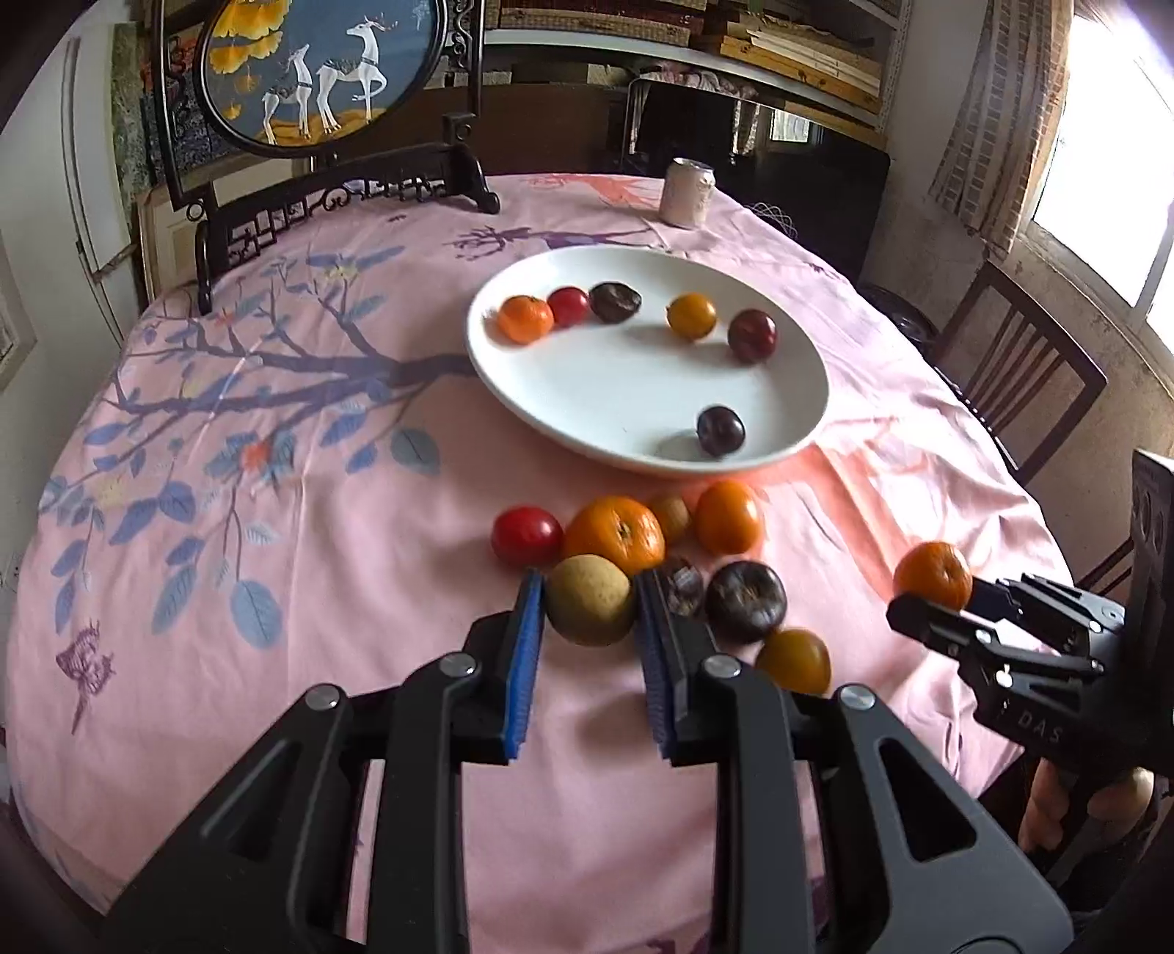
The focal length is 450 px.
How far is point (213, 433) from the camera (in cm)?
23.9
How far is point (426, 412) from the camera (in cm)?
26.8
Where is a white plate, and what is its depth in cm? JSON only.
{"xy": [621, 395], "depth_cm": 28.9}
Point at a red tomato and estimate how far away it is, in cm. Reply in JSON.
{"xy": [527, 538], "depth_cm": 19.7}
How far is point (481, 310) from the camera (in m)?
0.293
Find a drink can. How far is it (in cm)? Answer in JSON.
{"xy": [690, 180], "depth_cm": 48.3}
